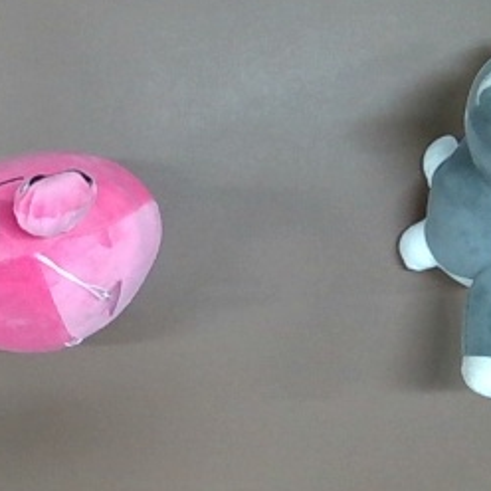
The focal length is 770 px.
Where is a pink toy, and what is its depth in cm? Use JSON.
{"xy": [34, 248], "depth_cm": 49.8}
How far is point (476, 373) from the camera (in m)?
0.554
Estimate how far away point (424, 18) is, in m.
0.618
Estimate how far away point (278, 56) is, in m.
0.624
